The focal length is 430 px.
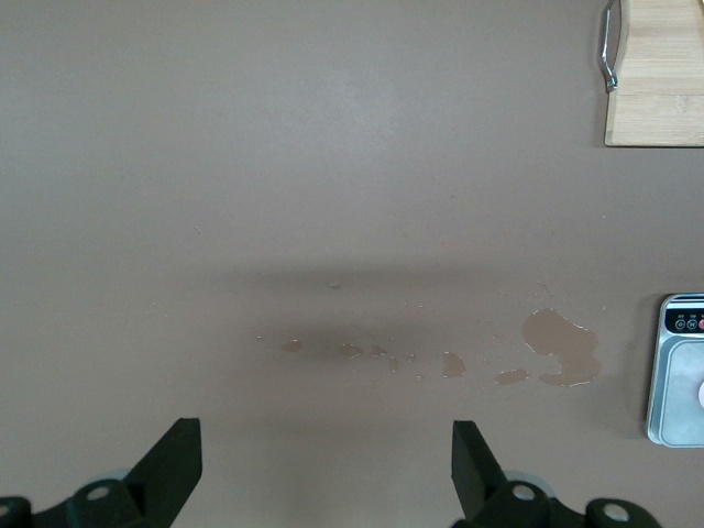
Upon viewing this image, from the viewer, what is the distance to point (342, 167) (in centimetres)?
50.1

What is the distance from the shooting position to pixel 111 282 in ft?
1.734

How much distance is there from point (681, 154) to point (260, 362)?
57.2 cm

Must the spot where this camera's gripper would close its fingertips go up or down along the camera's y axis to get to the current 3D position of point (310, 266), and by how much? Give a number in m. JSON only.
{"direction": "up", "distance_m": 0.065}

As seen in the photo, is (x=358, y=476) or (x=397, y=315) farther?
(x=358, y=476)

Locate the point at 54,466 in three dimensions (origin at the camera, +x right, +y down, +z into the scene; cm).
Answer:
(-41.4, 27.3, 58.2)

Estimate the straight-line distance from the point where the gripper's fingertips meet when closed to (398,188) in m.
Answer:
0.382

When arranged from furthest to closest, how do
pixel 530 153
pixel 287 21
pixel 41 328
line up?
1. pixel 41 328
2. pixel 530 153
3. pixel 287 21

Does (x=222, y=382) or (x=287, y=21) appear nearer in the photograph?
(x=287, y=21)

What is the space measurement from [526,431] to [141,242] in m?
0.557

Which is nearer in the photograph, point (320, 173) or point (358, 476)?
point (320, 173)

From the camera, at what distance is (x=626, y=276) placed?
1.738 ft

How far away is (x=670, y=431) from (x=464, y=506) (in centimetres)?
56.1

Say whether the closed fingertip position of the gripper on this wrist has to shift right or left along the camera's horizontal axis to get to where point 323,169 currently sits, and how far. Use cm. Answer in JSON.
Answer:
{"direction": "left", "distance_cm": 2.7}

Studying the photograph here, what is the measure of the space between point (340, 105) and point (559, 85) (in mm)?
251

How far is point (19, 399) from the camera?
0.561m

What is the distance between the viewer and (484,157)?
0.500 m

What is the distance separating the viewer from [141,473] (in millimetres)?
115

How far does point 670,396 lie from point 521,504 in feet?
1.855

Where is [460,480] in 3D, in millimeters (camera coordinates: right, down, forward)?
(34, 68, 135)

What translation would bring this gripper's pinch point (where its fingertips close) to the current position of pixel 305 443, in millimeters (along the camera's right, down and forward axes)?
(-58, 175, 412)

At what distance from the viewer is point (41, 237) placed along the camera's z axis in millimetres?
516

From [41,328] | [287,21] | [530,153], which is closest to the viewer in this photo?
[287,21]

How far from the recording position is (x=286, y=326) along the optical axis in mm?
541

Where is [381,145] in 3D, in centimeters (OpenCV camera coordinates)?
(3.0, -14.3, 49.6)

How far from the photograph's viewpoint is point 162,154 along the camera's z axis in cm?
49.7

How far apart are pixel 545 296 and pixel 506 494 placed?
476 mm
